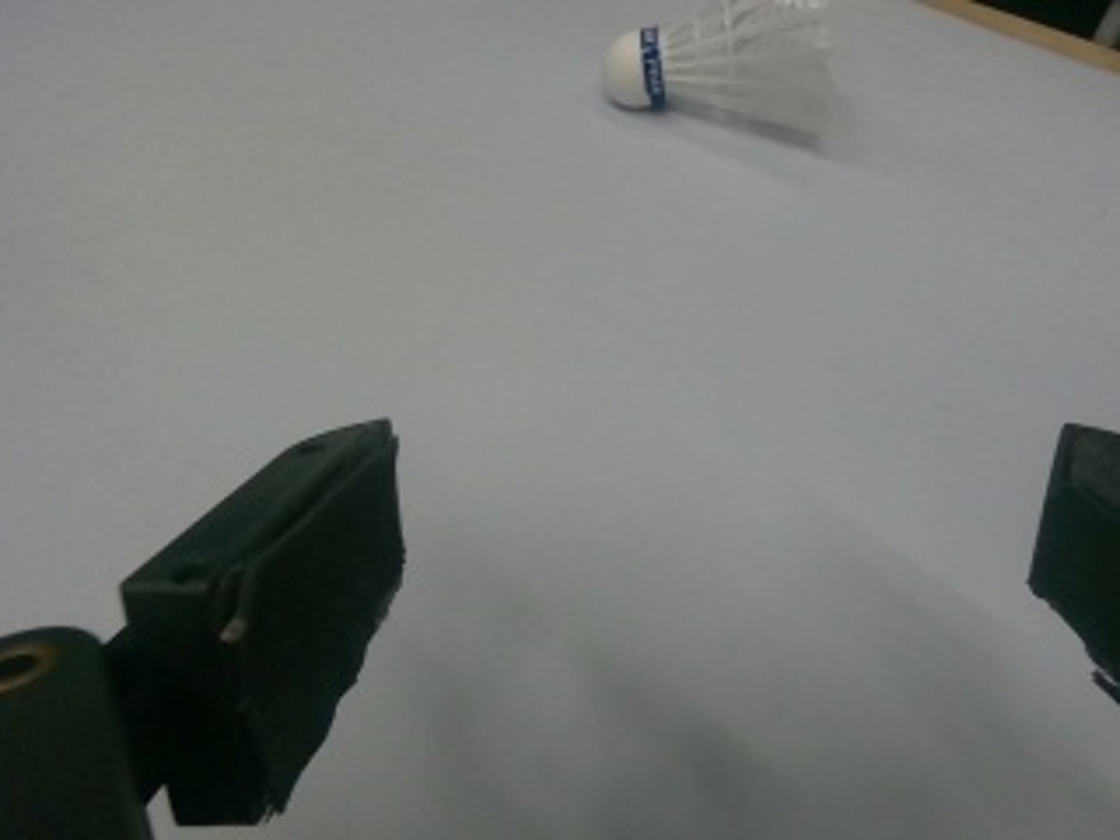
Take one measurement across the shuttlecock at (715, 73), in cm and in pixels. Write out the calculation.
Physical size: about 7.8 cm
Opposite edges: (603, 73), (827, 73)
Apparent size = 827 - 603 = 224 px
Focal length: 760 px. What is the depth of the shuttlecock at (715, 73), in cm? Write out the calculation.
Depth = focal length * physical size / apparent size = 760 * 7.8 / 224 = 26.5 cm
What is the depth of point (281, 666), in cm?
6.8
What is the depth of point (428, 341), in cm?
19.2
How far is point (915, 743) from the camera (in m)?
0.135
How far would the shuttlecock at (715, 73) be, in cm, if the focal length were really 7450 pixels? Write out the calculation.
Depth = focal length * physical size / apparent size = 7450 * 7.8 / 224 = 259.4 cm
